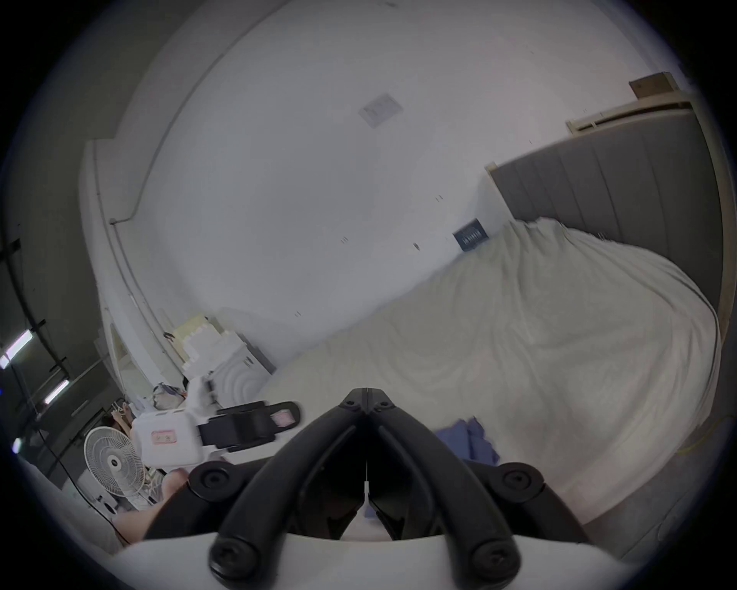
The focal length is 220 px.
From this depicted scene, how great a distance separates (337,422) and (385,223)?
1.258m

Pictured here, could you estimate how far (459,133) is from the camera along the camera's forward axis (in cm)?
96.2

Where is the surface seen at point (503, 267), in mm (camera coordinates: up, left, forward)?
(99, -487, 687)

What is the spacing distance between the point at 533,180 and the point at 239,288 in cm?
197.7

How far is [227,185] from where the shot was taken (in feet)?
4.221

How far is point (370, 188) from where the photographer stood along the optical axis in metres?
1.175

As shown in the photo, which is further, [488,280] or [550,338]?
[488,280]

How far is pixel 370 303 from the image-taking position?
1428 millimetres

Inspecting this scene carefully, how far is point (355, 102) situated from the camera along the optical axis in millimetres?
978

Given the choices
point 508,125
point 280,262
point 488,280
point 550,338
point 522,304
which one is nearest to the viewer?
point 550,338

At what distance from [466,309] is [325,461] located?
2.285ft

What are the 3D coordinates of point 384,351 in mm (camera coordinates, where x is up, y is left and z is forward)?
(-214, -60, 805)

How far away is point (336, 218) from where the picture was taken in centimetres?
127.4

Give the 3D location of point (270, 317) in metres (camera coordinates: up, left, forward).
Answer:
(-0.177, 0.781, 1.631)

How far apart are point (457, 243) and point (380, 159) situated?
0.668 meters

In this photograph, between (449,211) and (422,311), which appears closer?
(422,311)

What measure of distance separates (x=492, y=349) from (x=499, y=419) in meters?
0.183

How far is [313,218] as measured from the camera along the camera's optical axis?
50.98 inches

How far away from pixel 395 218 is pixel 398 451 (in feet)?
4.159

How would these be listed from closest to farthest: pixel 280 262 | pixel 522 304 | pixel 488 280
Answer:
pixel 522 304 < pixel 488 280 < pixel 280 262

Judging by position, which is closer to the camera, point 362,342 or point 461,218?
point 362,342

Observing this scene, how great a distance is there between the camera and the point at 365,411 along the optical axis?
8.4 centimetres

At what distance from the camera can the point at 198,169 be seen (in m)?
1.259
